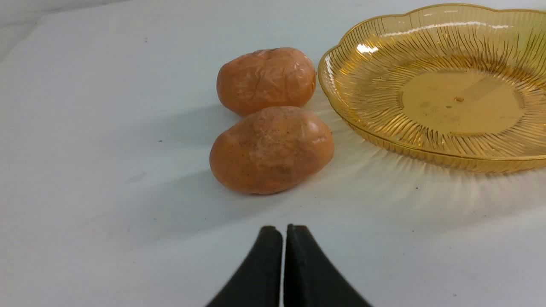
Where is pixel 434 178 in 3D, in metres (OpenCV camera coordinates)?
(0.121, 0.016, 0.293)

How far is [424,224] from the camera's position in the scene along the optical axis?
263mm

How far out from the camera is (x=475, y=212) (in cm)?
26.7

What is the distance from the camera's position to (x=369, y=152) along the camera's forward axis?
0.320 meters

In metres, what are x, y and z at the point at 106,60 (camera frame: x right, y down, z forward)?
(-0.215, -0.125, 0.495)

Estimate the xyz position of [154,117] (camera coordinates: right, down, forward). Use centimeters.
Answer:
(-12.2, -4.1, 38.9)

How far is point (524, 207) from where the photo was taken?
0.267 metres

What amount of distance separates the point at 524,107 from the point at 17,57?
0.609 metres

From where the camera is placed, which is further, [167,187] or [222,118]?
[222,118]

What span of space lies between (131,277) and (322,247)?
127mm

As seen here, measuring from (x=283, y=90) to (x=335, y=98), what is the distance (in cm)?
4.5

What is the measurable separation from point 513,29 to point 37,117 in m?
0.499

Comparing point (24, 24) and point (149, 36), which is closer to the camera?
point (149, 36)

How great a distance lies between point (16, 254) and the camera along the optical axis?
278 millimetres

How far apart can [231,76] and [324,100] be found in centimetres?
9.7

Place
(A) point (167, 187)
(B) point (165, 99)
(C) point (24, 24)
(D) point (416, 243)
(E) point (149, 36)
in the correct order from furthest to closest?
(C) point (24, 24) → (E) point (149, 36) → (B) point (165, 99) → (A) point (167, 187) → (D) point (416, 243)

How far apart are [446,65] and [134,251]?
1.123 feet

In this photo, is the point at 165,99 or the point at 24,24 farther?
the point at 24,24

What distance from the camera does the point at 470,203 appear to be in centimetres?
27.3

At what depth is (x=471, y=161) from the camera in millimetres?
261

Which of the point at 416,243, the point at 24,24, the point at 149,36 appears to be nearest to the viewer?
the point at 416,243

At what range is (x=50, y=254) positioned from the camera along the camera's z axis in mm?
275

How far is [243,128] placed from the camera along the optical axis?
27.0 centimetres
